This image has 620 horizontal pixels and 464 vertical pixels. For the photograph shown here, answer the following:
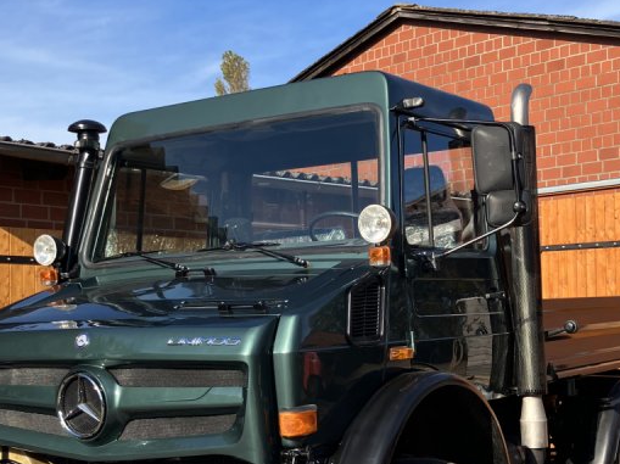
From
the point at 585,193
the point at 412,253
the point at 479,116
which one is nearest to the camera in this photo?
the point at 412,253

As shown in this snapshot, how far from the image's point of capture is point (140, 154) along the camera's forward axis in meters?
5.39

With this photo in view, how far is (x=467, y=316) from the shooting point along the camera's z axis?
5056mm

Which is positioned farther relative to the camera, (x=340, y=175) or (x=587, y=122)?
(x=587, y=122)

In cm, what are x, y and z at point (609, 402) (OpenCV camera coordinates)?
(179, 102, 622)

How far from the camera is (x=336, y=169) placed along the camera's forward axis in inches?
189

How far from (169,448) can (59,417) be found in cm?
55

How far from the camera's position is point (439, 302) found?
4.83 metres

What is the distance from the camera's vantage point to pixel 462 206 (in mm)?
5112

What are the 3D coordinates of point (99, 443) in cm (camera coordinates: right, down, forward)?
(-80, 81, 395)

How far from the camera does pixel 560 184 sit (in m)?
11.0

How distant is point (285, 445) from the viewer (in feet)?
12.3

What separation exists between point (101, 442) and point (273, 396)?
0.72 m

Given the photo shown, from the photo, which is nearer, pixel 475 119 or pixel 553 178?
pixel 475 119

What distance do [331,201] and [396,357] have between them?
0.77 metres

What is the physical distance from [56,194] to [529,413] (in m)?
4.89

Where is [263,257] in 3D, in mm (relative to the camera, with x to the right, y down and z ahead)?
(-205, 114, 4642)

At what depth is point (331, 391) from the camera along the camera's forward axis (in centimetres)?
396

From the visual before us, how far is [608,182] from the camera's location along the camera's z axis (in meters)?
10.3

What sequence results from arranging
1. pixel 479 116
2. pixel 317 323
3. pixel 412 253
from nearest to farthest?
1. pixel 317 323
2. pixel 412 253
3. pixel 479 116

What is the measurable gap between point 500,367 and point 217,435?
203 cm

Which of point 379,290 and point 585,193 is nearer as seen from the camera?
point 379,290

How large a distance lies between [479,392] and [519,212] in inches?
32.0
